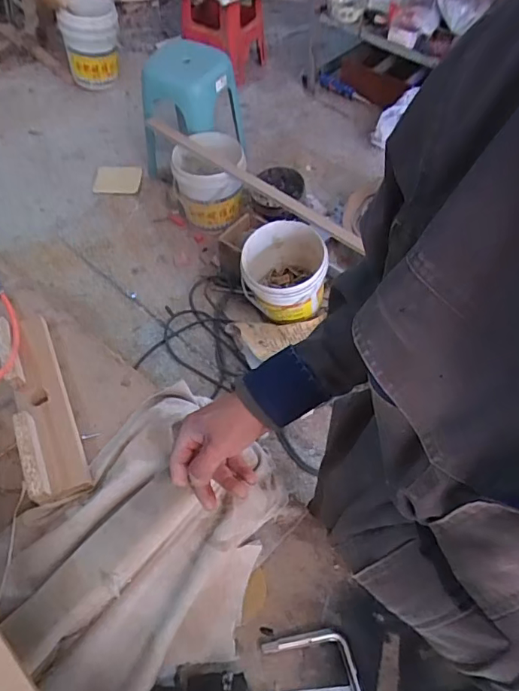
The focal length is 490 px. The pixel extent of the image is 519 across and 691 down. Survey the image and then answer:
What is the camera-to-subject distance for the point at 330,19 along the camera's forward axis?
2362 millimetres

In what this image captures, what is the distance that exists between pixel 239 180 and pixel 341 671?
1832mm

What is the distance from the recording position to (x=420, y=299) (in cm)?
27.3

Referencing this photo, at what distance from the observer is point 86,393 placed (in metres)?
0.713

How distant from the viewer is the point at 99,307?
6.391 feet

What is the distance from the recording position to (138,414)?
2.197 ft

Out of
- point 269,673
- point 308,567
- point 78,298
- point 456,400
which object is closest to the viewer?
point 456,400

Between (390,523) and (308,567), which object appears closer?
(390,523)

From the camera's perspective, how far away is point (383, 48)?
7.868ft

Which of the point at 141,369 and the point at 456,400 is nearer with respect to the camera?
the point at 456,400

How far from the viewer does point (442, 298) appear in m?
0.266

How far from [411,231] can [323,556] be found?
409mm

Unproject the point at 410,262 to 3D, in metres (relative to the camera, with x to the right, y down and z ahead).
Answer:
(0.084, -0.045, 0.274)

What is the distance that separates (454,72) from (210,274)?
1.763 metres

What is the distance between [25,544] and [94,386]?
0.764ft

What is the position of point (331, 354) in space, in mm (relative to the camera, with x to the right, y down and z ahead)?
(73, 11, 495)

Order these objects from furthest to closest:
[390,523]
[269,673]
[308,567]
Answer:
[308,567]
[269,673]
[390,523]

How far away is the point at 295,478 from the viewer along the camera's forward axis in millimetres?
1514

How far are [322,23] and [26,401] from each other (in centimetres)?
237.0

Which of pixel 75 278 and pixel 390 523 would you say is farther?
pixel 75 278

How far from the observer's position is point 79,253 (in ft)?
6.981

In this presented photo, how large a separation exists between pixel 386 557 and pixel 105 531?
29.8 cm

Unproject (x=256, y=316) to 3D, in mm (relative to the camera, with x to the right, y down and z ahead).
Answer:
(-9, -100, 1840)
